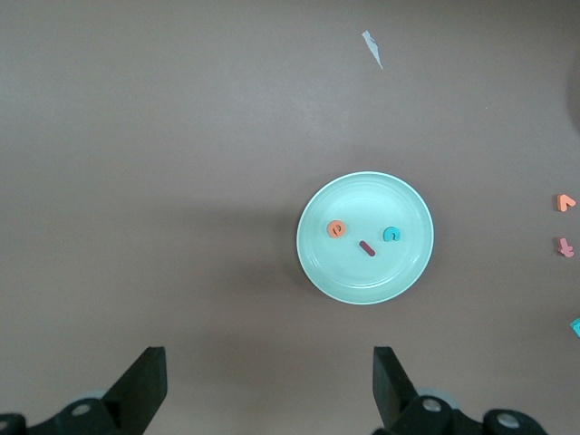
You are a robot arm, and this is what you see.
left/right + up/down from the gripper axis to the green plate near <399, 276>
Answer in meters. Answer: 0.169m to the right; 0.053m down
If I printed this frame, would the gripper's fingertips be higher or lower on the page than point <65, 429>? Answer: higher
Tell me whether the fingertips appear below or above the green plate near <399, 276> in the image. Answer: below
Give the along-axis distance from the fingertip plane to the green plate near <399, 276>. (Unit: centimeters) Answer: approximately 36.0cm
